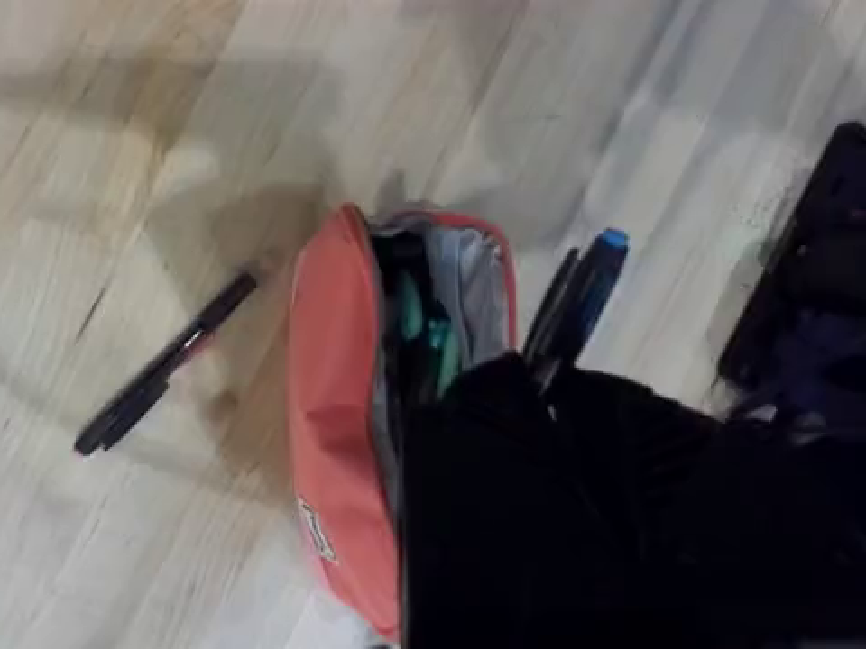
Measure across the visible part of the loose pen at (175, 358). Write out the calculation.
Physical size ≈ 12.9 cm
Edges: (81, 453), (257, 278)
Size in the image = √((257 - 81)² + (453 - 278)²) = 248 px
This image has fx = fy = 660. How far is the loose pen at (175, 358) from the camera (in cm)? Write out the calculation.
Depth = focal length × physical size / size in the image = 660 × 12.9 / 248 = 34.3 cm
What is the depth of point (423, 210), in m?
0.38
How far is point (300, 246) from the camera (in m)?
0.37
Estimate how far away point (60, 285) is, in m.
0.33
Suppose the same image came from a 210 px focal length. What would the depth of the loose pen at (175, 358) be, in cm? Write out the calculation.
Depth = focal length × physical size / size in the image = 210 × 12.9 / 248 = 10.9 cm
